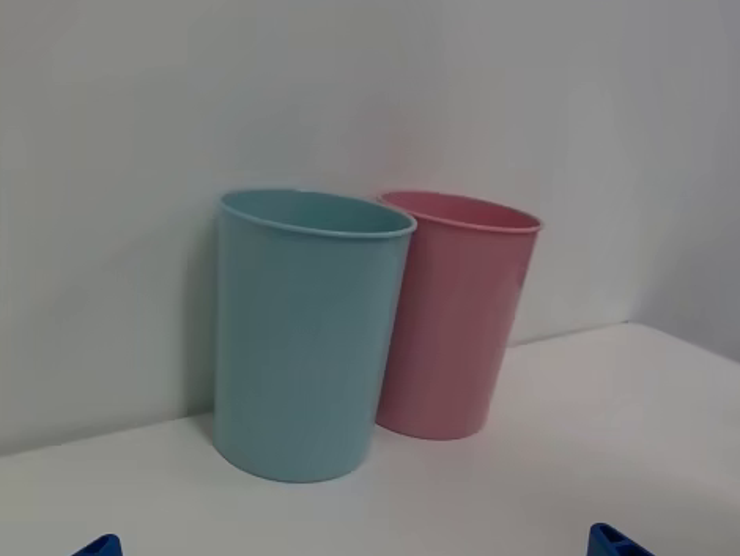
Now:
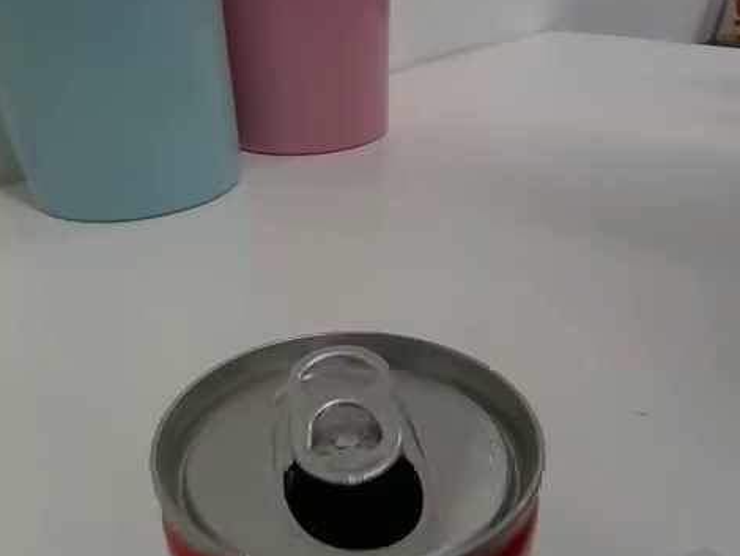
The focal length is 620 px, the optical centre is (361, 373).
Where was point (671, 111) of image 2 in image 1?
[723, 451]
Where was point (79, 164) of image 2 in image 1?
[264, 437]
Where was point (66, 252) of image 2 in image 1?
[239, 502]
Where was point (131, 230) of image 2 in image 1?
[286, 490]
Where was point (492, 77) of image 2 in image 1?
[578, 373]
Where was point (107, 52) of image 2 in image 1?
[310, 379]
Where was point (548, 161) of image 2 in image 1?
[612, 490]
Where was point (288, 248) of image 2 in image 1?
[402, 541]
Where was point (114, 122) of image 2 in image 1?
[298, 418]
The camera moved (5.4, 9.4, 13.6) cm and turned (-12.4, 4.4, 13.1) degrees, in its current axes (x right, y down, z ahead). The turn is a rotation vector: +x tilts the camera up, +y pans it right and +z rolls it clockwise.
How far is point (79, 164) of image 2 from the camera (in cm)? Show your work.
In image 1: (264, 437)
Lens distortion: small
With the camera's turn undone = (264, 437) rotated by (12.4, -4.4, -13.1) degrees = (217, 330)
Disparity in y = 330 - 164 = 166 px
Pixels from centre = 330 - 373 = -43 px
Depth = (focal length * move down - pixels from centre * move ahead) / disparity = (620 * 9.4 - (-43) * 13.6) / 166 = (5828 - (-584.8)) / 166 = 6412.8 / 166 = 38.6 cm
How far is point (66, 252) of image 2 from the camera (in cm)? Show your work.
In image 1: (239, 502)
Lens distortion: small
With the camera's turn undone = (239, 502) rotated by (12.4, -4.4, -13.1) degrees = (210, 397)
Disparity in y = 397 - 252 = 145 px
Pixels from centre = 397 - 373 = 24 px
Depth = (focal length * move down - pixels from centre * move ahead) / disparity = (620 * 9.4 - 24 * 13.6) / 145 = (5828 - 326.4) / 145 = 5501.6 / 145 = 37.9 cm
